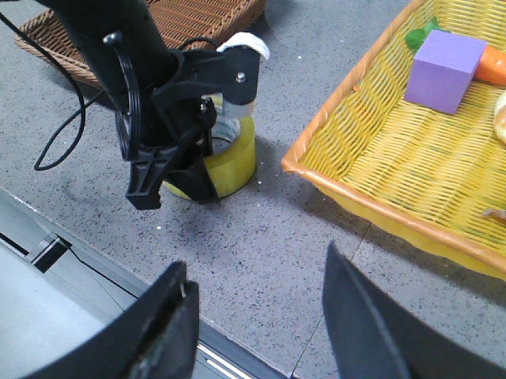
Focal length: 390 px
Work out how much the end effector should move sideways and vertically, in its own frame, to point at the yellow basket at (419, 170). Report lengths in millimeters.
Move the gripper 167 millimeters right and 59 millimeters down.
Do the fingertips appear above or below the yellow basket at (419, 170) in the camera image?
The fingertips appear below the yellow basket at (419, 170) in the camera image.
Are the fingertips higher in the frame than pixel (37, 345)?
Yes.
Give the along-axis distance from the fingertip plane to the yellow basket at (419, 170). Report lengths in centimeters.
28.0 centimeters forward.
